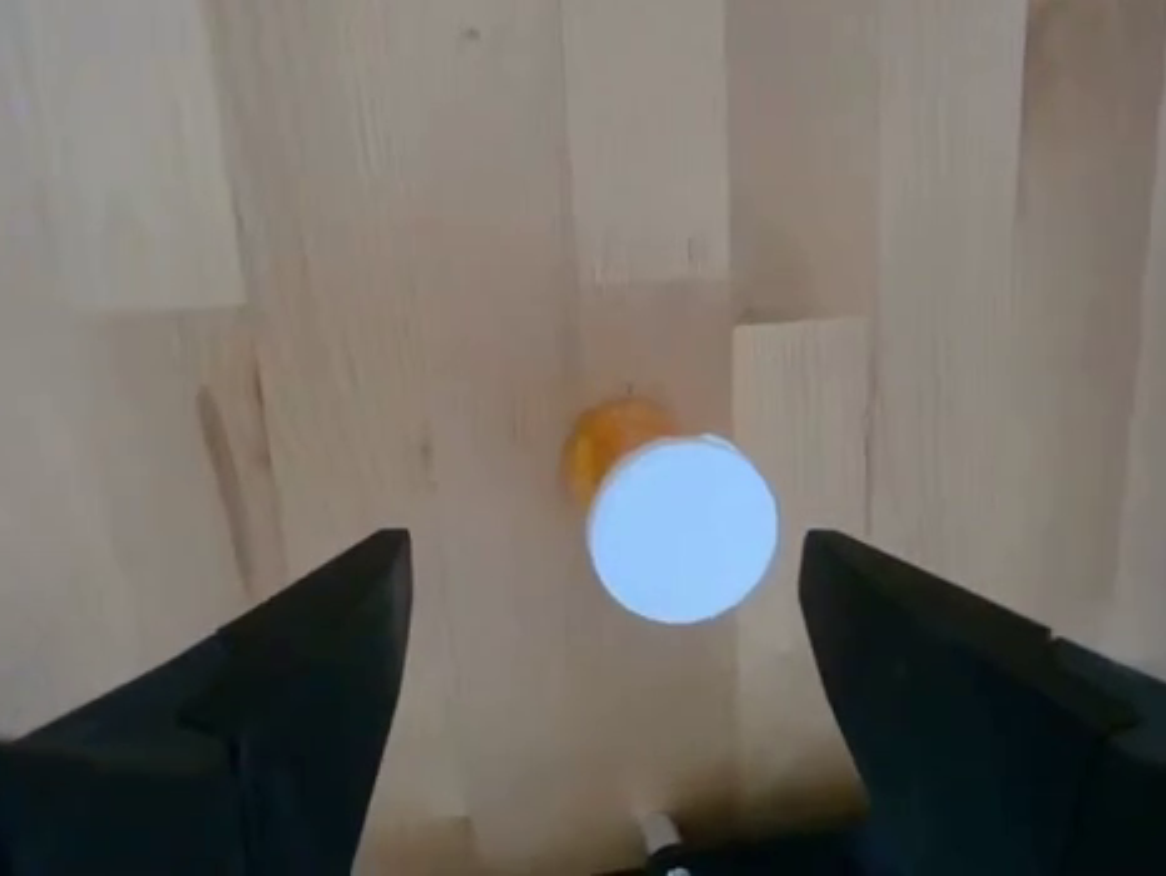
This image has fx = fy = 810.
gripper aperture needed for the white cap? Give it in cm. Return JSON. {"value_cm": 4}
